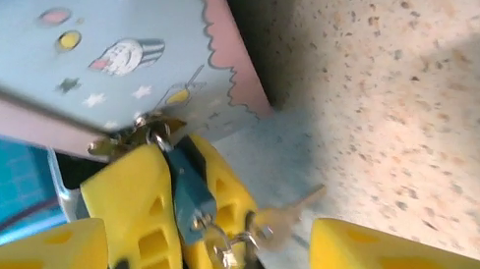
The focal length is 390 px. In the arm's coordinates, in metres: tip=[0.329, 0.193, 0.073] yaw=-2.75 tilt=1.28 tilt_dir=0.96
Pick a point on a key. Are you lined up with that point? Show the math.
Key: pixel (271, 230)
Where the gripper would land if lowered straight down: (436, 148)
Gap right in the image ≈ -0.001 m
Gap up in the image ≈ -0.029 m
Image right, in the arm's axes = (cos(yaw), sin(yaw)) = (cos(-2.75), sin(-2.75)) = (-0.924, -0.382)
Image up, in the arm's axes = (-sin(yaw), cos(yaw)) = (0.382, -0.924)
Move = gap right × image right + gap up × image up = -0.001 × (-0.924, -0.382) + (-0.029) × (0.382, -0.924) = (-0.010, 0.027) m
Target = tip + move = (0.329, 0.193) + (-0.010, 0.027) = (0.319, 0.220) m
Length of the move = √((-0.010)² + 0.027²) = 0.029 m
Lined up (within 0.02 m)? 0.029 ≥ 0.02, so no
